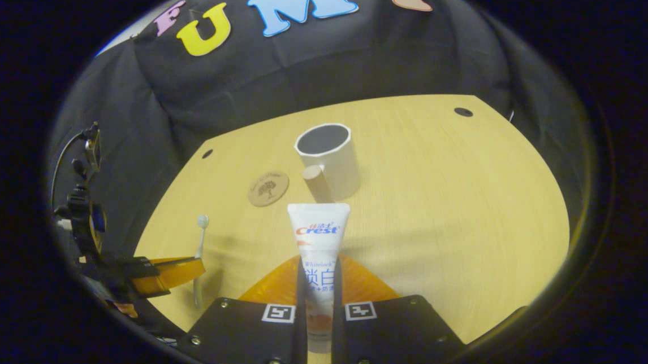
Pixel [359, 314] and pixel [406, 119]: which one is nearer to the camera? pixel [359, 314]
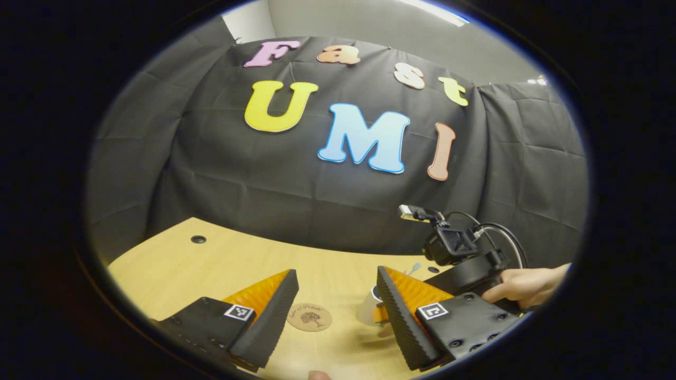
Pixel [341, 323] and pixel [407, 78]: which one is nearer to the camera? pixel [341, 323]
